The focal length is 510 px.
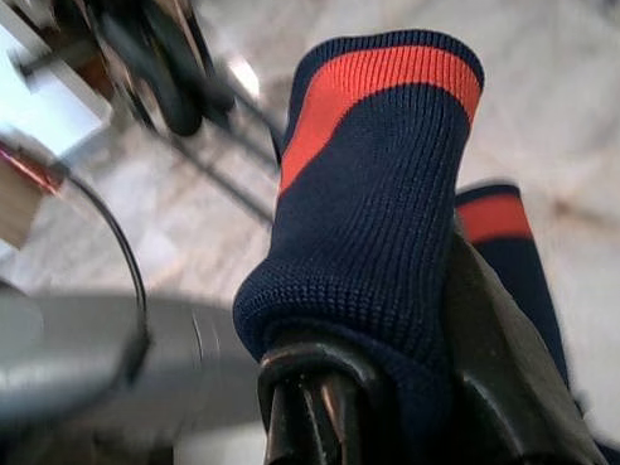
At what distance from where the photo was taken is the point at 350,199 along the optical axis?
6.5 cm

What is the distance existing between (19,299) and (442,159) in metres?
0.305

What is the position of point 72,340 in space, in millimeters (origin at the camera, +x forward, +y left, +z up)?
(289, 131, -60)

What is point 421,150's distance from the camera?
0.066 metres

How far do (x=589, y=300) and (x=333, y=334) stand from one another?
894mm

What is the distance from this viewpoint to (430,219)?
0.209ft

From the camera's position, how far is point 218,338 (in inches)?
12.72

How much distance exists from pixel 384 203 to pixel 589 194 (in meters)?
0.992

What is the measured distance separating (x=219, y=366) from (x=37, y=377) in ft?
0.325

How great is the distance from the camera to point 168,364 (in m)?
0.305

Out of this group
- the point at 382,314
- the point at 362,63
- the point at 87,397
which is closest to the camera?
the point at 382,314

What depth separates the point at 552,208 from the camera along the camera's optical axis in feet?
3.059

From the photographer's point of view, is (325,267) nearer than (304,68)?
Yes

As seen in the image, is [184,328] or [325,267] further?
[184,328]

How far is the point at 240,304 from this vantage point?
0.216 ft

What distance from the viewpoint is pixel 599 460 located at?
0.065 metres

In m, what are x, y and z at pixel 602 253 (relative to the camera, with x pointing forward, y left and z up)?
(0.846, -0.504, -0.037)

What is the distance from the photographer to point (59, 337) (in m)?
0.289

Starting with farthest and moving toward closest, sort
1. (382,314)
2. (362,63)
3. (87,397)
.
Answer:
(87,397) > (362,63) > (382,314)

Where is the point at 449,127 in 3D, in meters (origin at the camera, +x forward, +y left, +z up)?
(0.069, -0.019, 0.015)

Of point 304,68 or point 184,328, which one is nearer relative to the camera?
point 304,68

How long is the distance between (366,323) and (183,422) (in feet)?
1.060
